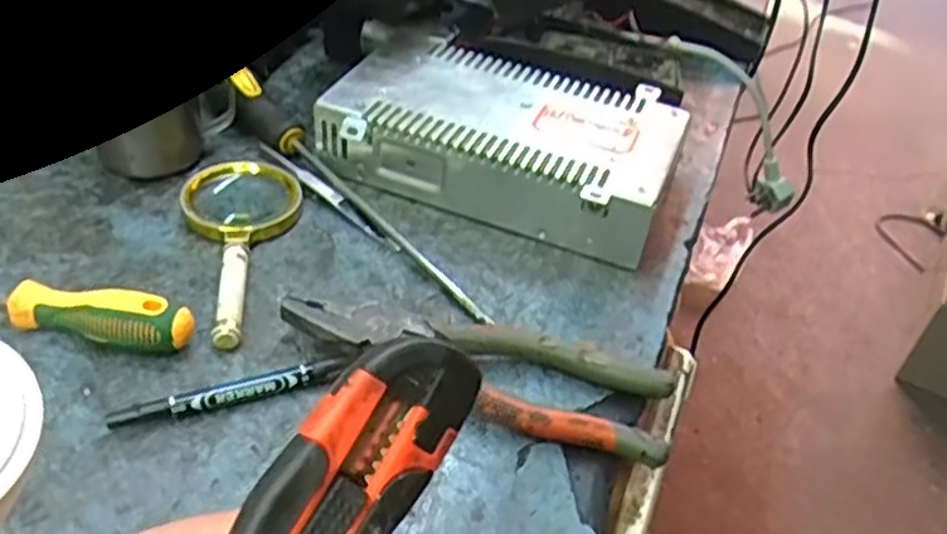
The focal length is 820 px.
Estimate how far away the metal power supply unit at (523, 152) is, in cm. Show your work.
Opposite edges: (331, 86), (662, 193)
Actual size across the view ≈ 22.6 cm
Size in the image = √((662 − 331)² + (193 − 86)²) = 348 px
Depth = focal length × actual size ÷ size in the image = 820 × 22.6 ÷ 348 = 53.3 cm
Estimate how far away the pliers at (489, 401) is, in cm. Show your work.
Opposite edges: (284, 298), (663, 396)
Actual size across the view ≈ 19.4 cm
Size in the image = √((663 − 284)² + (396 − 298)²) = 391 px
Depth = focal length × actual size ÷ size in the image = 820 × 19.4 ÷ 391 = 40.7 cm
